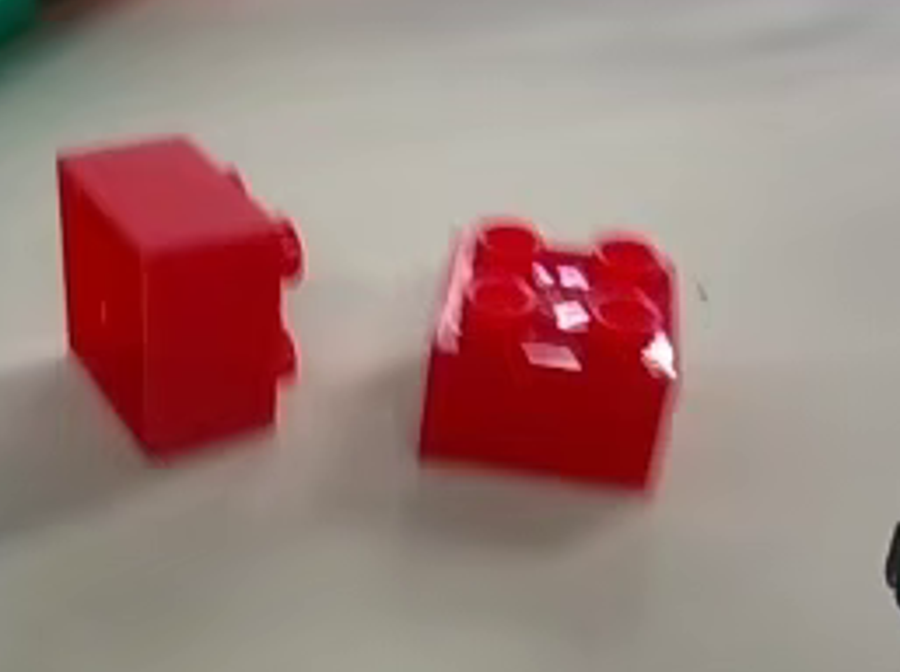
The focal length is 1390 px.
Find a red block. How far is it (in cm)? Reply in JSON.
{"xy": [558, 337], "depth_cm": 17.7}
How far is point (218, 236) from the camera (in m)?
0.171
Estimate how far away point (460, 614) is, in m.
0.162
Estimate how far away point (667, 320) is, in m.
0.182
